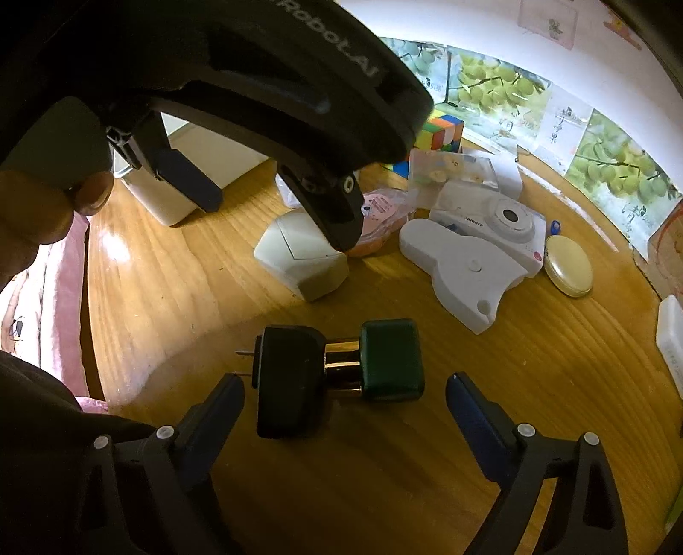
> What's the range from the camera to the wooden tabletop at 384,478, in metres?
0.115
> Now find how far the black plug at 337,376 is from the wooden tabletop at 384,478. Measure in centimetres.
6.4
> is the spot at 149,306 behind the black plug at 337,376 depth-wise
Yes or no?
Yes.
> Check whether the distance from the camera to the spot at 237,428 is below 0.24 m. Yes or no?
Yes.
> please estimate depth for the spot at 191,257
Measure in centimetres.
19.3
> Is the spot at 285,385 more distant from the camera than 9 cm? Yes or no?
Yes.
